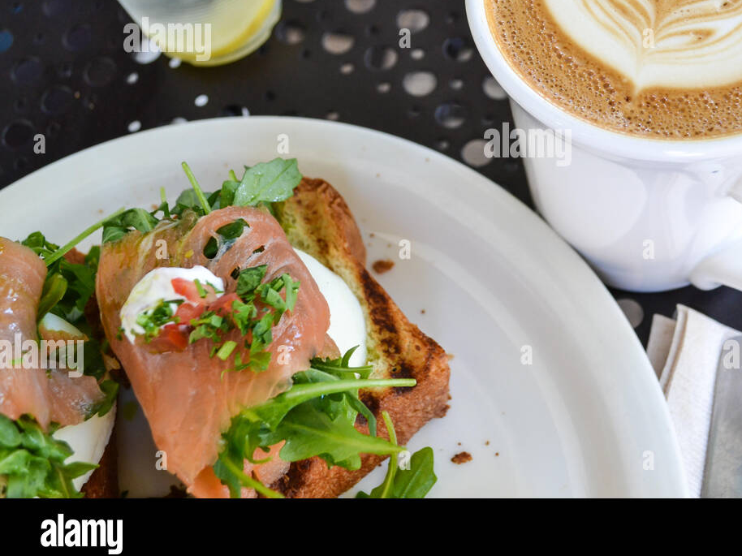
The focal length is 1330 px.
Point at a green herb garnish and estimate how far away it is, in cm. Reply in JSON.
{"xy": [304, 424], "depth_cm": 32.0}
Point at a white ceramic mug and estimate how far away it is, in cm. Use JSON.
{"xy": [723, 174], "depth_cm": 31.6}
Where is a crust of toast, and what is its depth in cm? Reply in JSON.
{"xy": [383, 336], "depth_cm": 35.9}
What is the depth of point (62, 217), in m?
0.37
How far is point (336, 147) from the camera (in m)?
0.38
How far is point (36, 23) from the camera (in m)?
0.42
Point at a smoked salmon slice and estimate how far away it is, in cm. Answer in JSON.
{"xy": [193, 369], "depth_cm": 32.1}
